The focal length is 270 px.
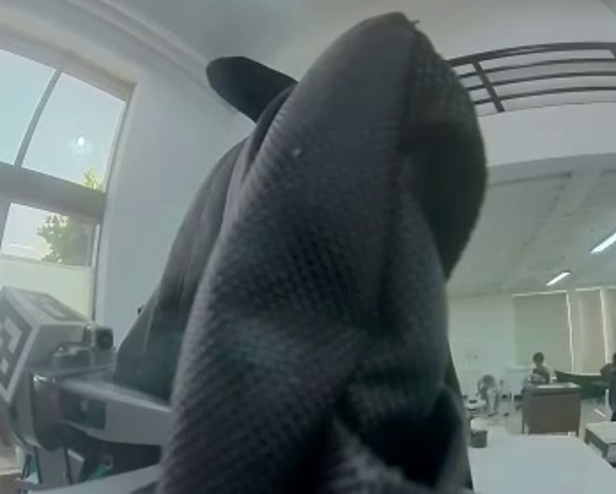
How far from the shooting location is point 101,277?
207.1 cm

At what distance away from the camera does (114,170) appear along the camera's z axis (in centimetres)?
249.8

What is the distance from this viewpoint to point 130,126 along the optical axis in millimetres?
2683

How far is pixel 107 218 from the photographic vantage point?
7.560 feet

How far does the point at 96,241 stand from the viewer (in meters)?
2.26

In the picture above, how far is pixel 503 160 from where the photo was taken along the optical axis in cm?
174.4

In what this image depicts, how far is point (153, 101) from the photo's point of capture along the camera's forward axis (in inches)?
118.71

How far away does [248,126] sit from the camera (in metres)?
3.83
